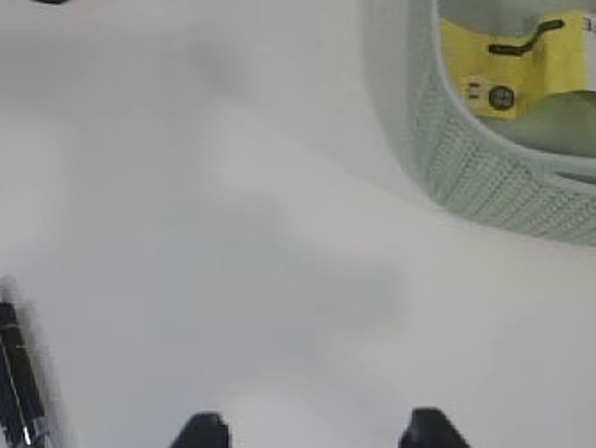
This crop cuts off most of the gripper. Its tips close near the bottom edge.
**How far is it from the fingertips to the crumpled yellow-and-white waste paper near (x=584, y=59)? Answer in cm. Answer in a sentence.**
From the end effector fingertips to the crumpled yellow-and-white waste paper near (x=584, y=59) it is 25cm.

